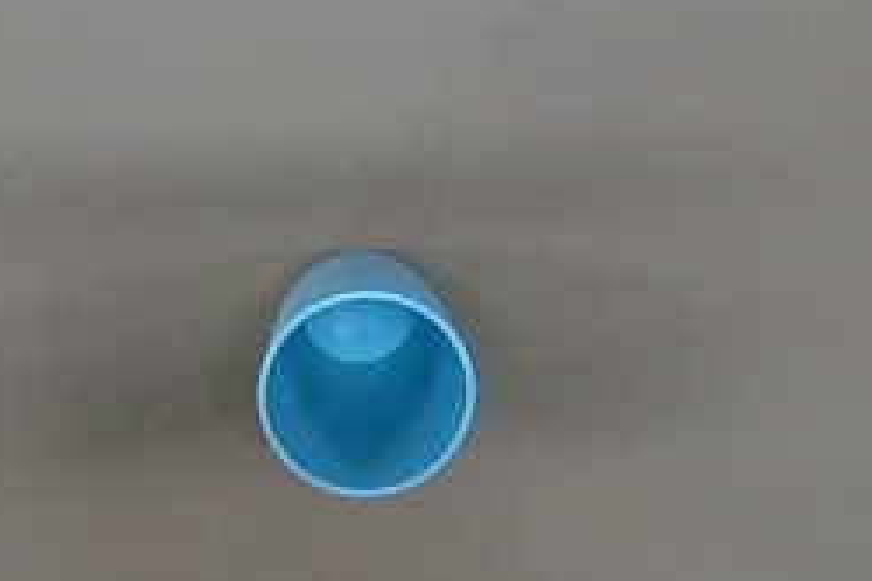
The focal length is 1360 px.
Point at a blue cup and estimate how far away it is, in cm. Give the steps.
Pixel: (369, 372)
Edge pixels: (367, 253), (367, 495)
Apparent span = 495 - 253 = 242 px
Real span ≈ 9.8 cm
Depth = focal length * real span / apparent span = 1360 * 9.8 / 242 = 55.1 cm
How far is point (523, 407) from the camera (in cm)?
59.7
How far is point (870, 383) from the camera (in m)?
0.595
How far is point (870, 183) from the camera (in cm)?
57.0
